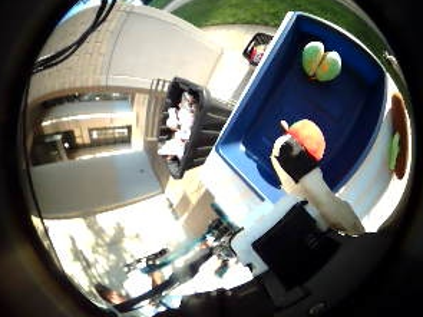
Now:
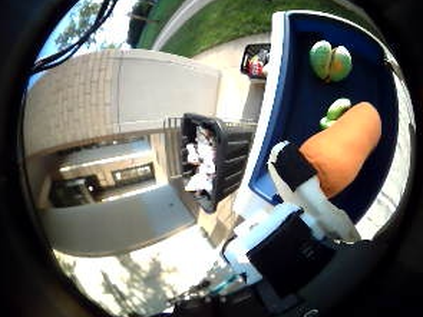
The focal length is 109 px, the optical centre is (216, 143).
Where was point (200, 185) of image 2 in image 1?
[172, 150]
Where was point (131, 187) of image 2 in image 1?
[105, 147]
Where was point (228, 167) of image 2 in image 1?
[203, 137]
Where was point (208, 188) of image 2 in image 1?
[180, 154]
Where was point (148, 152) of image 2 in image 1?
[128, 114]
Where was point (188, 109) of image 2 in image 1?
[180, 75]
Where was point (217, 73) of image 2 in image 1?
[219, 50]
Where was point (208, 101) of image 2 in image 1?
[203, 73]
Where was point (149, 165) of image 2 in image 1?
[127, 128]
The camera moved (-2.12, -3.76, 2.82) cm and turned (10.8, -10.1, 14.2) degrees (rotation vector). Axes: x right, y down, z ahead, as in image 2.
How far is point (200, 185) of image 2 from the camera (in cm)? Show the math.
In image 1: (172, 150)
Lens distortion: small
Corrected for the turn = (172, 150) rotated by (-10.8, 10.1, -14.2) degrees = (197, 178)
Disparity in y = 178 - 185 = -7 px, too small to triangulate
Depth ~ 63.6 cm
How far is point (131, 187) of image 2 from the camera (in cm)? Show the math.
In image 1: (105, 147)
Lens distortion: too large to triangulate
Depth ~ 344.1 cm
